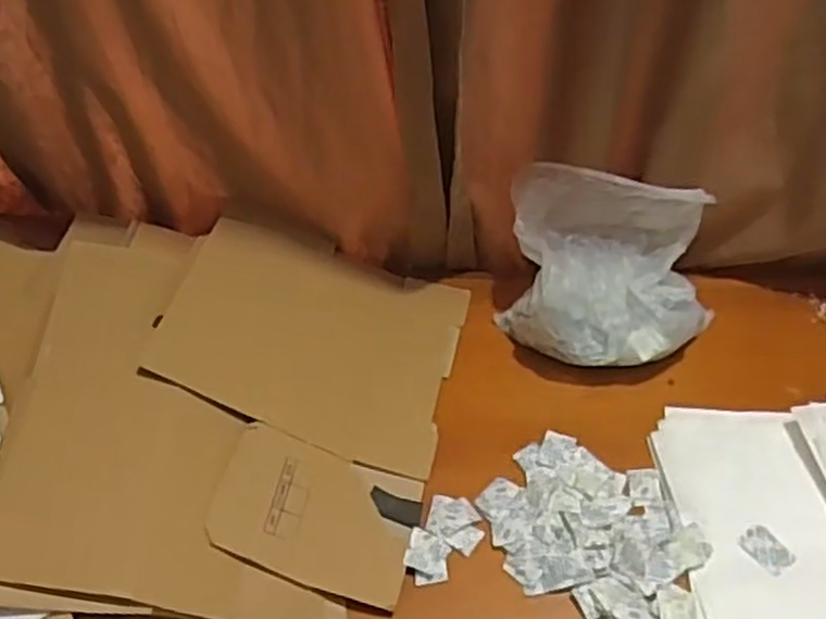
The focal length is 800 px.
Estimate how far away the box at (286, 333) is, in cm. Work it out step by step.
Edges: (149, 339), (437, 431)
Physical size ≈ 33.0 cm
Size in pixels = √((437 - 149)² + (431 - 339)²) = 302 px
Depth = focal length × physical size / size in pixels = 800 × 33.0 / 302 = 87.4 cm
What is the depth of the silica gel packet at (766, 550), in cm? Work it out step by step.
Edges: (745, 530), (787, 568)
Physical size ≈ 4.9 cm
Size in pixels = √((787 - 745)² + (568 - 530)²) = 57 px
Depth = focal length × physical size / size in pixels = 800 × 4.9 / 57 = 68.8 cm
